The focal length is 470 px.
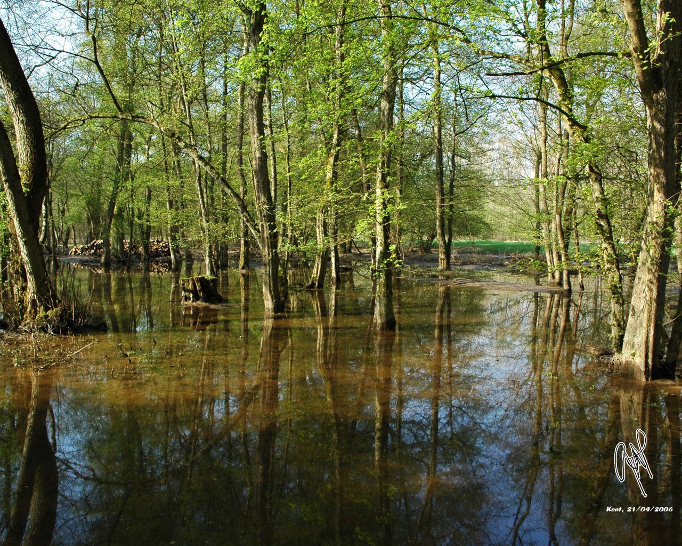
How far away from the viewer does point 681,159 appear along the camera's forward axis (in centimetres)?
694

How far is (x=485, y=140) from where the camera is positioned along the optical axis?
23359 mm

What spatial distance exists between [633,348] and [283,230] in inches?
547

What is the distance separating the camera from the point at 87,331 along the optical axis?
396 inches

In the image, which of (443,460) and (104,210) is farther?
(104,210)

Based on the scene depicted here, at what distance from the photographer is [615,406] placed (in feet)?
20.3

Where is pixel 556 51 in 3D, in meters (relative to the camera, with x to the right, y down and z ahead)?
(7.51, -7.69, 16.23)

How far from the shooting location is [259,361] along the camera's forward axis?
8.08m

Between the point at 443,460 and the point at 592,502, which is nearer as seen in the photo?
the point at 592,502

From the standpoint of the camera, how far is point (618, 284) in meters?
7.88

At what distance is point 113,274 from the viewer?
24500mm

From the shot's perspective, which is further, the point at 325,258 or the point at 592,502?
the point at 325,258

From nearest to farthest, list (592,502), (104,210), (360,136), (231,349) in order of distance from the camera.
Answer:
(592,502) → (231,349) → (360,136) → (104,210)

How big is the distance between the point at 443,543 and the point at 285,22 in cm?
1077

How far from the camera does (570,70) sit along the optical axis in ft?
26.2

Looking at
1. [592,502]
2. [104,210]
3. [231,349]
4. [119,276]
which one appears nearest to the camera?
[592,502]

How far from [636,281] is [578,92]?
3.94 m

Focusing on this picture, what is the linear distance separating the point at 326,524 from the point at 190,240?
17.0 metres

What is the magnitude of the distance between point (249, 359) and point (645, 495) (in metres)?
5.99

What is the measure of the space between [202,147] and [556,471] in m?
15.4

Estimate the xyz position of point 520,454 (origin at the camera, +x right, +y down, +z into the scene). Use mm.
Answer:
(1851, 1862, 4797)

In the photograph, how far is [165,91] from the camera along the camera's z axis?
21.0 meters

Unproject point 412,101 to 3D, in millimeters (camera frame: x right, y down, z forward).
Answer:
(2368, -5660, 15398)
